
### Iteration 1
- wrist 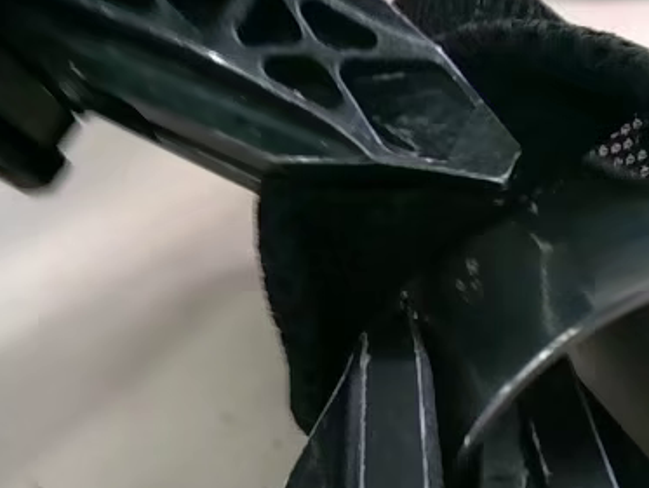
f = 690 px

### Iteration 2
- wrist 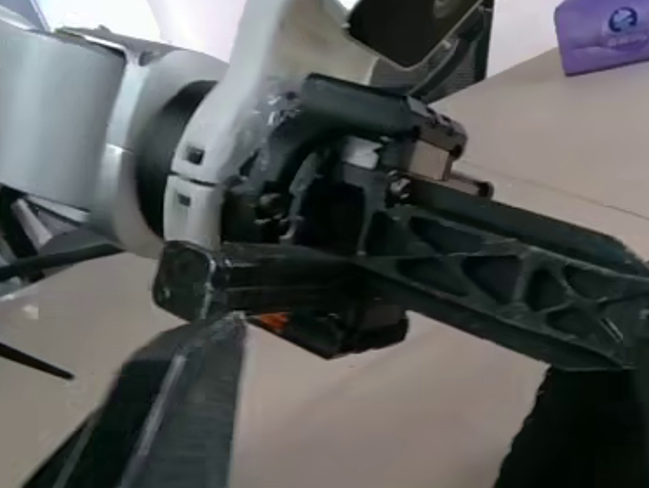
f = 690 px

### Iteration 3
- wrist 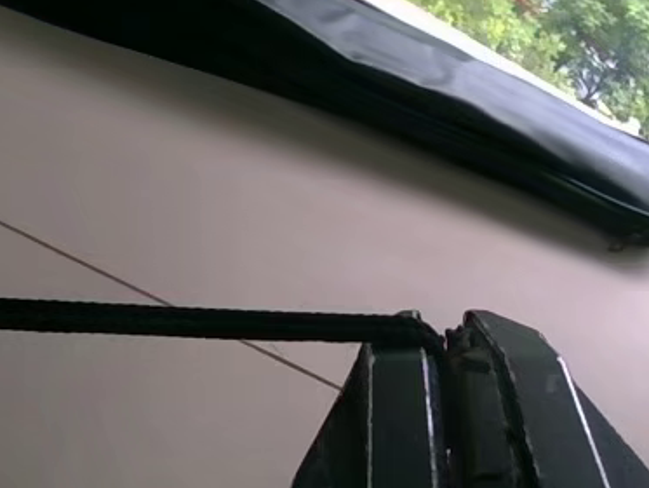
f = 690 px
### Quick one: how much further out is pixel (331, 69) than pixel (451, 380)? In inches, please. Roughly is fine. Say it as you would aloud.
eleven inches

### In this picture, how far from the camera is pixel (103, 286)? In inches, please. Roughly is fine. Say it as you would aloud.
ten inches

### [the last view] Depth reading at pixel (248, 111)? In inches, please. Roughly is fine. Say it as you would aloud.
fifteen inches

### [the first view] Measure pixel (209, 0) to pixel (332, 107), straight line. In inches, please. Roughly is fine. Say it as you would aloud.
one inch

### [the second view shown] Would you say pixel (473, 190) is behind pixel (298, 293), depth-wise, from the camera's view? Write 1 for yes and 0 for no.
1

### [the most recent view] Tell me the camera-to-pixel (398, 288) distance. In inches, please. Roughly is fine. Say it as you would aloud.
thirteen inches

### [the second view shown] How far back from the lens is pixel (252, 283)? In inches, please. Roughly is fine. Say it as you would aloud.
five inches

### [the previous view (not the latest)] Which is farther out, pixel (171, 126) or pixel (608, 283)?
pixel (171, 126)

